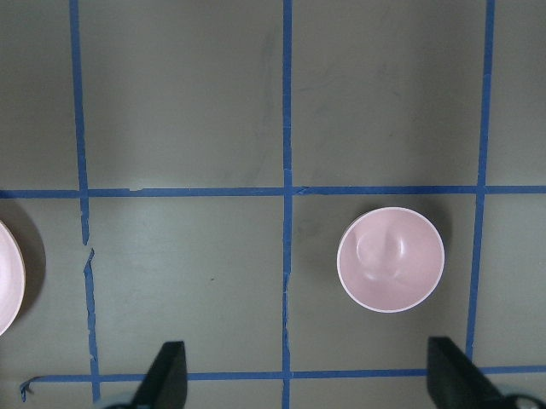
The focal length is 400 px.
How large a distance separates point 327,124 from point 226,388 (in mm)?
356

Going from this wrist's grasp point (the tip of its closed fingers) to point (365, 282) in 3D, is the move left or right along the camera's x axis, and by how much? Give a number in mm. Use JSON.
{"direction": "right", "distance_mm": 97}

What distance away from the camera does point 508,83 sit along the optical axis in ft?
1.523

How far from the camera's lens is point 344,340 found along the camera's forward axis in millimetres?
505

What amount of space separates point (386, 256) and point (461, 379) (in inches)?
14.82

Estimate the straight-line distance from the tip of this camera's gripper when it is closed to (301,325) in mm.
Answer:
353

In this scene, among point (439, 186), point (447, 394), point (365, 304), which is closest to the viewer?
point (447, 394)

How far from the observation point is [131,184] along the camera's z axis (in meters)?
0.470

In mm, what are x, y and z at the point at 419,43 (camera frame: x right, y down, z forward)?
(167, -188, 455)

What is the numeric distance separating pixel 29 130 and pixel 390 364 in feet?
1.726

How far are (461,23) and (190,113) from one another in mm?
329

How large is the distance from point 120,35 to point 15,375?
440 mm

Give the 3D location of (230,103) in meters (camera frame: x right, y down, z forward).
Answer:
(-0.050, -0.119, 0.460)

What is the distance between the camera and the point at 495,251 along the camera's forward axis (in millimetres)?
494

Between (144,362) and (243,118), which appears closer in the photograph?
(243,118)

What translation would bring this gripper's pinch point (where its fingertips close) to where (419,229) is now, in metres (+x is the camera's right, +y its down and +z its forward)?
(0.154, -0.031, 0.293)

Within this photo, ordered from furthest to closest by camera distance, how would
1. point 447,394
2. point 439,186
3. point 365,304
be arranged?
1. point 439,186
2. point 365,304
3. point 447,394

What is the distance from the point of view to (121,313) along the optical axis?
49.2cm

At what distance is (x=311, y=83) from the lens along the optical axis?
1.505ft

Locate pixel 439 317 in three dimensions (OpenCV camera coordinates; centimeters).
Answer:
(21.1, 14.2, 50.4)

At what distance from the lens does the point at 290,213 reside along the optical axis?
48.0 centimetres

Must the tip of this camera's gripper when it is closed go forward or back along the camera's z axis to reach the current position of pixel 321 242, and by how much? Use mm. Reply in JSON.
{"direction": "forward", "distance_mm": 326}

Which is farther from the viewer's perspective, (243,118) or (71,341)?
(71,341)

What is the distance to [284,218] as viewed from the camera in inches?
18.92

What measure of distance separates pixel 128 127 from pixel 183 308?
0.753 ft

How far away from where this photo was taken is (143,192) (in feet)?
1.547

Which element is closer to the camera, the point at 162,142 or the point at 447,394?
the point at 447,394
